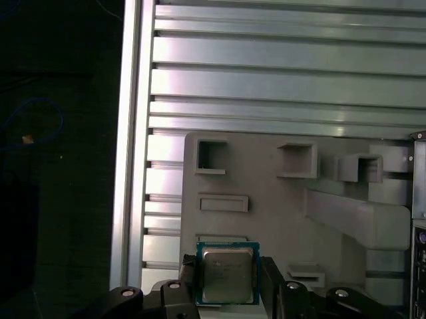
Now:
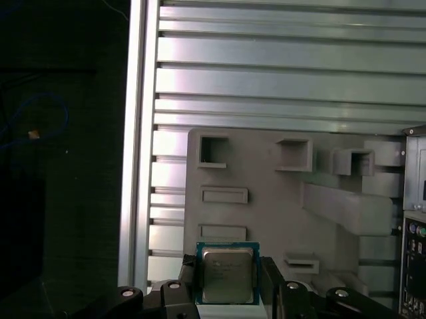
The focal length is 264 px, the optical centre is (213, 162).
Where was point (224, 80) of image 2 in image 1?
[223, 82]
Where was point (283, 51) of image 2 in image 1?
[285, 52]
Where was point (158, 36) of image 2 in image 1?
[153, 35]
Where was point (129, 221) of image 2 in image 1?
[122, 229]
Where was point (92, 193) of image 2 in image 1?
[87, 199]
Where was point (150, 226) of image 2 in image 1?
[144, 236]
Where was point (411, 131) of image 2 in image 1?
[419, 136]
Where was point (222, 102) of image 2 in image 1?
[221, 105]
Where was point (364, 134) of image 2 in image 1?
[370, 139]
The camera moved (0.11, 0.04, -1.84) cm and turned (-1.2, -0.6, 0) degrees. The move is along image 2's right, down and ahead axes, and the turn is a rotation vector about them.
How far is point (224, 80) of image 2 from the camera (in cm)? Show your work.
In image 1: (223, 82)
Lens distortion: small
Corrected for the turn = (223, 82) rotated by (1.2, 0.6, 0) degrees = (226, 76)
Shift in y = 76 - 80 = -4 px, too small to triangulate
Depth ≈ 33.3 cm
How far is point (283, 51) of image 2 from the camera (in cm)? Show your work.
In image 1: (285, 52)
Lens distortion: small
Corrected for the turn = (285, 52) rotated by (1.2, 0.6, 0) degrees = (289, 45)
Shift in x = 289 - 283 = 6 px, too small to triangulate
Depth ≈ 33.3 cm
